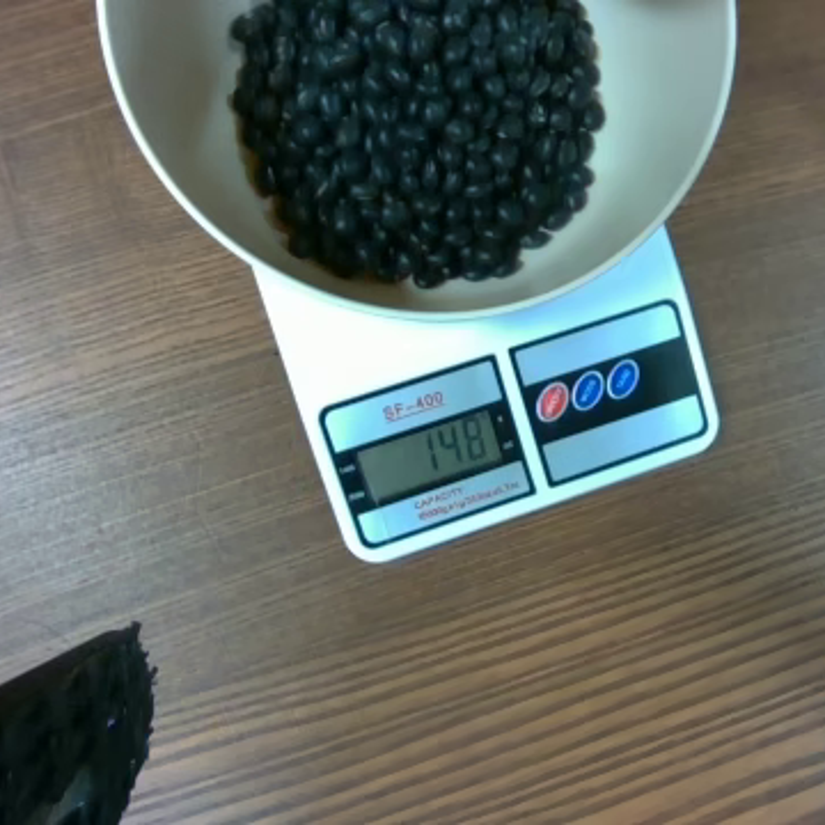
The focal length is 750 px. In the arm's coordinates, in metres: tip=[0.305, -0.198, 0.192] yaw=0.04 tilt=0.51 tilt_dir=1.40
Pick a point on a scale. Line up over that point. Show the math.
Scale: pixel (464, 516)
Going straight down, the gripper lands at: (453, 522)
Error right in the image ≈ 0.004 m
Error up in the image ≈ 0.002 m
Image right, in the arm's axes = (cos(yaw), sin(yaw)) = (cos(0.04), sin(0.04)) = (0.999, 0.040)
Image up, in the arm's axes = (-sin(yaw), cos(yaw)) = (-0.040, 0.999)
Move = error right × image right + error up × image up = 0.004 × (0.999, 0.040) + 0.002 × (-0.040, 0.999) = (0.004, 0.002) m
Goal = tip + move = (0.305, -0.198) + (0.004, 0.002) = (0.309, -0.196) m
Distance to move = √(0.004² + 0.002²) = 0.004 m
Lined up already (within 0.02 m)? 0.004 < 0.02, so yes
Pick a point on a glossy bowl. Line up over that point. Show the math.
Glossy bowl: pixel (681, 138)
Going straight down, the gripper lands at: (453, 522)
Error right in the image ≈ 0.062 m
Error up in the image ≈ 0.119 m
Image right, in the arm's axes = (cos(yaw), sin(yaw)) = (cos(0.04), sin(0.04)) = (0.999, 0.040)
Image up, in the arm's axes = (-sin(yaw), cos(yaw)) = (-0.040, 0.999)
Move = error right × image right + error up × image up = 0.062 × (0.999, 0.040) + 0.119 × (-0.040, 0.999) = (0.057, 0.121) m
Goal = tip + move = (0.305, -0.198) + (0.057, 0.121) = (0.362, -0.077) m
Distance to move = √(0.057² + 0.121²) = 0.134 m
Lined up already (within 0.02 m)? 0.134 ≥ 0.02, so no
